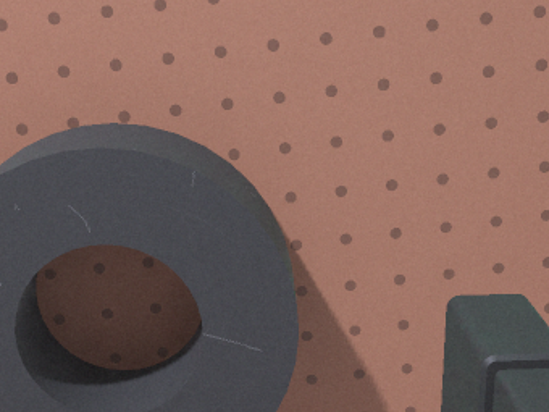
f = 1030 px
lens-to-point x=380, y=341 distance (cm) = 19.7
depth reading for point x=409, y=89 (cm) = 18.3
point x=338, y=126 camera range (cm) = 18.4
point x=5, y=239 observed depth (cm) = 16.9
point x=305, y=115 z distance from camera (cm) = 18.4
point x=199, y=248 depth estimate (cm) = 17.0
